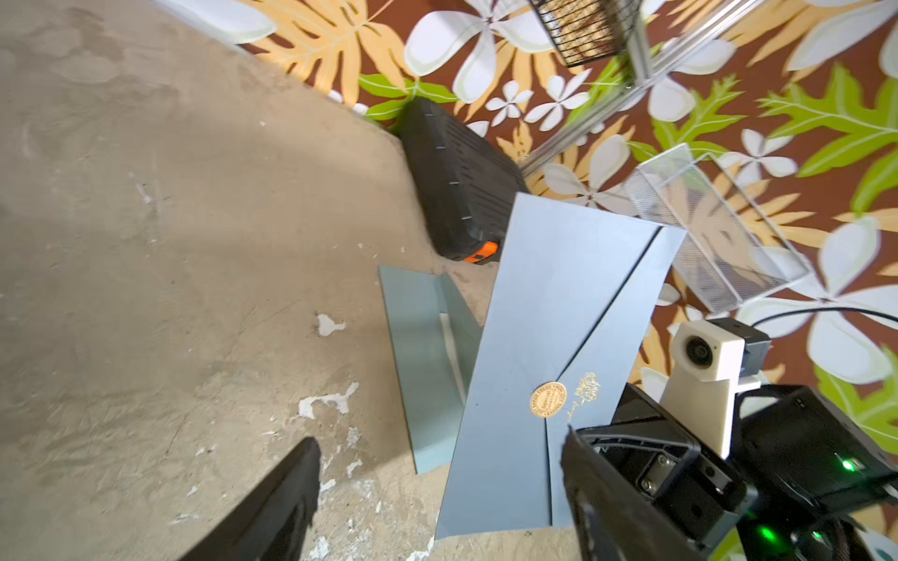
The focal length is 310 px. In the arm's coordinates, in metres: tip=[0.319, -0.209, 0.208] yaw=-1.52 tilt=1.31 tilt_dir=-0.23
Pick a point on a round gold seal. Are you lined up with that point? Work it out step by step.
Round gold seal: at (550, 396)
Spot straight below the gripper: (223, 514)
Offset right in the image ≈ 0.110 m
Offset up in the image ≈ 0.051 m
Image right, in the arm's axes = (cos(yaw), sin(yaw)) = (cos(-1.52), sin(-1.52)) = (0.051, -0.999)
Image up, in the arm's axes = (-sin(yaw), cos(yaw)) = (0.999, 0.051)
Move = offset right × image right + offset up × image up = 0.110 × (0.051, -0.999) + 0.051 × (0.999, 0.051) = (0.057, -0.107) m
Goal = tip + move = (0.319, -0.209) + (0.057, -0.107) = (0.376, -0.316) m
Length of the move = √(0.057² + (-0.107)²) = 0.121 m
Lined up (within 0.02 m)? 0.121 ≥ 0.02, so no
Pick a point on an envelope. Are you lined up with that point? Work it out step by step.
Envelope: at (584, 265)
Spot straight below the gripper: (223, 514)
Offset right in the image ≈ 0.070 m
Offset up in the image ≈ 0.094 m
Image right, in the arm's axes = (cos(yaw), sin(yaw)) = (cos(-1.52), sin(-1.52)) = (0.051, -0.999)
Image up, in the arm's axes = (-sin(yaw), cos(yaw)) = (0.999, 0.051)
Move = offset right × image right + offset up × image up = 0.070 × (0.051, -0.999) + 0.094 × (0.999, 0.051) = (0.097, -0.065) m
Goal = tip + move = (0.319, -0.209) + (0.097, -0.065) = (0.416, -0.274) m
Length of the move = √(0.097² + (-0.065)²) = 0.117 m
Lined up (within 0.02 m)? 0.117 ≥ 0.02, so no
